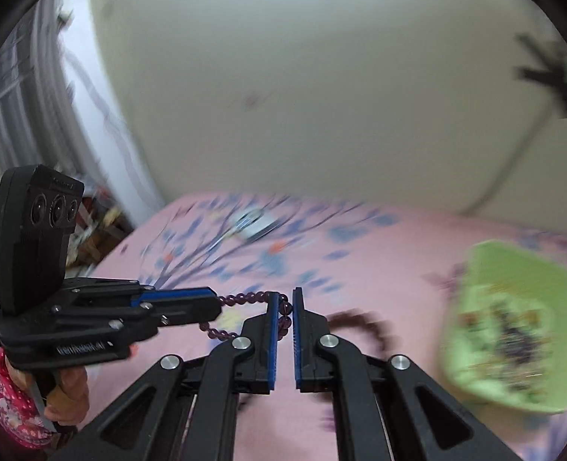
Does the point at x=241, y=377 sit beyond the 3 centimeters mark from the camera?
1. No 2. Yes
2. Yes
